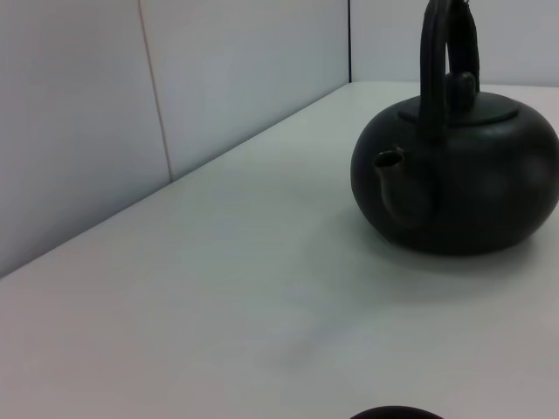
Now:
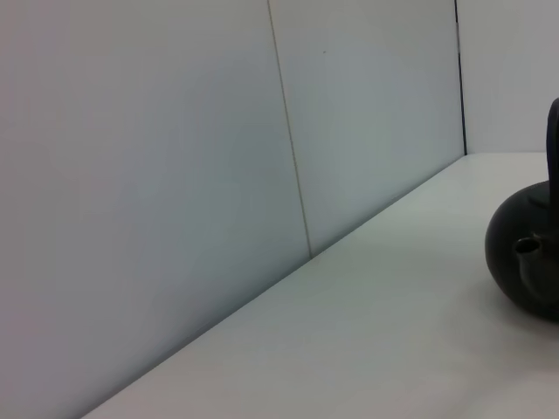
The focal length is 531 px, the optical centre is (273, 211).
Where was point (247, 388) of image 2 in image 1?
[64, 330]
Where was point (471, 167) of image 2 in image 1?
[353, 95]
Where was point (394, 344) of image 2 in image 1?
[246, 275]
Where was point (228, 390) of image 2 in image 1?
[39, 333]
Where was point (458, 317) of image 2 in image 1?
[318, 245]
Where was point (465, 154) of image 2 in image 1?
[350, 81]
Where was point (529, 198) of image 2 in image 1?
[399, 112]
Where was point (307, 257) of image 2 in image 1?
[167, 183]
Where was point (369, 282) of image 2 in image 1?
[231, 209]
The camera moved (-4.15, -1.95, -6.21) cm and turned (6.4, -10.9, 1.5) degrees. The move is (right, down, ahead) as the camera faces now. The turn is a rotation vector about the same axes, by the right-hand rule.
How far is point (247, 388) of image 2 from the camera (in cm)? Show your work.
Same point in image 1: (64, 330)
Lens distortion: small
Corrected for the turn = (64, 330) rotated by (-6.4, 10.9, -1.5) degrees = (173, 390)
Parallax in x = 173 - 247 = -74 px
Pixels from centre = 173 - 273 = -100 px
Depth = (focal length * move right - pixels from centre * move ahead) / parallax = (531 * (-4.15) - (-100) * (-6.21)) / (-74) = (-2203.65 - 621) / (-74) = -2824.65 / (-74) = 38.2 cm
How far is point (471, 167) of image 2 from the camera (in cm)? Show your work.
Same point in image 1: (353, 95)
Lens distortion: small
Corrected for the turn = (353, 95) rotated by (-6.4, 10.9, -1.5) degrees = (456, 149)
Parallax in y = 149 - 167 = -18 px
Pixels from centre = 149 - 211 = -62 px
Depth = (focal length * move down - pixels from centre * move ahead) / parallax = (531 * (-1.95) - (-62) * (-6.21)) / (-18) = (-1035.45 - 385.02) / (-18) = -1420.47 / (-18) = 78.9 cm
